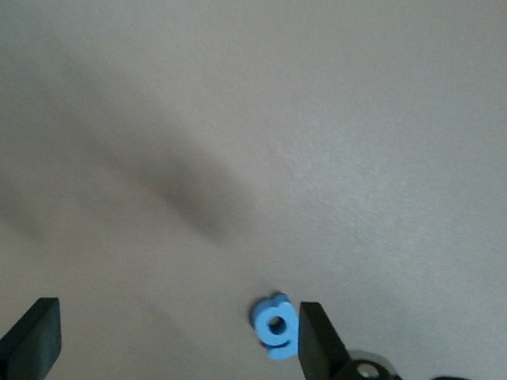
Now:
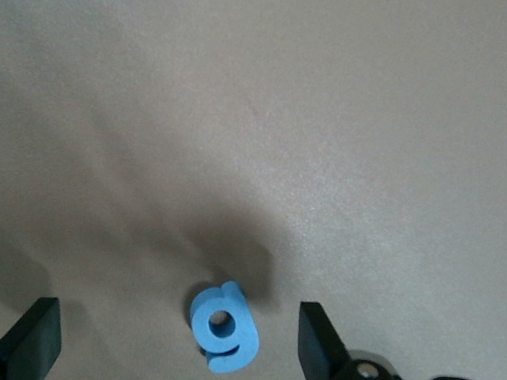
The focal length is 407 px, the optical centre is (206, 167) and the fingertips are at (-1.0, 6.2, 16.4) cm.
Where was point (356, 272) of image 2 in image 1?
[371, 275]
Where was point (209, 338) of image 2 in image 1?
[268, 335]
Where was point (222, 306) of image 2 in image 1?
[276, 312]
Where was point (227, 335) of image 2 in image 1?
[281, 333]
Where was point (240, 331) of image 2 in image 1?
[290, 330]
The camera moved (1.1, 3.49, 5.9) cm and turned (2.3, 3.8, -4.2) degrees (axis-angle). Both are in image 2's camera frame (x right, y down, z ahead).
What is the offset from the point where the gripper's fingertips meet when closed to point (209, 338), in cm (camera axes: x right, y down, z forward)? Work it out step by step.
Match in image 1: (268, 335)
Lens distortion: small, but there's too little parallax to triangulate reliably
Depth ≈ 15.4 cm
Right of the camera = (x - centre x) × depth / focal length = (209 - 206) × 15.4 / 407 = 0.1 cm
Down from the camera = (y - centre y) × depth / focal length = (338 - 167) × 15.4 / 407 = 6.5 cm
Offset = (right, down, depth) - fingertips = (0.1, 6.5, 15.4) - (-1.0, 6.2, 16.4) = (1.1, 0.3, -1.0) cm
Between the fingers? yes
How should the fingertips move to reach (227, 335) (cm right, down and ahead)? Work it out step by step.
Match in image 1: (281, 333)
Lens distortion: small
With the camera's turn undone = (281, 333) rotated by (-2.3, -3.8, 4.2) degrees = (241, 355)
Shift in y = 355 - 335 = 20 px
Pixels from centre = 355 - 167 = 188 px
Depth = (focal length × move down - pixels from centre × move ahead) / shift = (407 × 3.49 - 188 × 5.9) / 20 = (1420.43 - 1109.2) / 20 = 311.23 / 20 = 15.6 cm
Right of the camera = (x - centre x) × depth / focal length = (227 - 206) × 15.6 / 407 = 0.8 cm
Down from the camera = (y - centre y) × depth / focal length = (335 - 167) × 15.6 / 407 = 6.4 cm
Offset = (right, down, depth) - fingertips = (0.8, 6.4, 15.6) - (-1.0, 6.2, 16.4) = (1.8, 0.2, -0.8) cm
Between the fingers? yes
